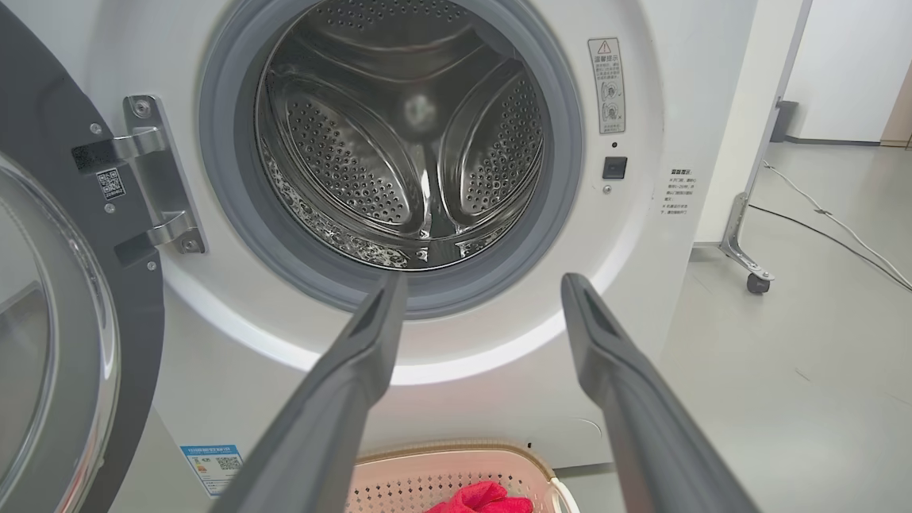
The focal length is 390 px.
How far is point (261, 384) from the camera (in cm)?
38.4
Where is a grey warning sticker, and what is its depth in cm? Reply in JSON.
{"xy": [605, 49], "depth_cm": 28.0}
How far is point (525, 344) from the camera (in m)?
0.40
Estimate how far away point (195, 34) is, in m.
0.27
